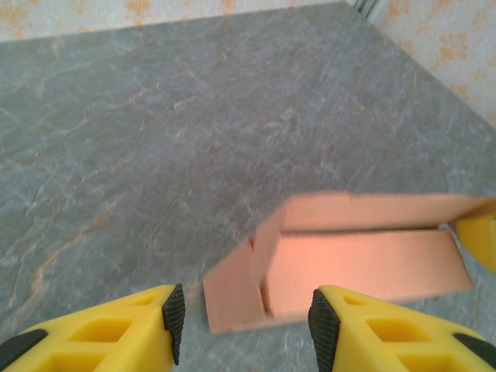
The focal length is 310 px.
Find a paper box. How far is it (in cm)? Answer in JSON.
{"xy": [349, 260], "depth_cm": 16.8}
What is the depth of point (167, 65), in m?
0.38
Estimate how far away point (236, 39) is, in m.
0.45
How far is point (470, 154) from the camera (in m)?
0.45
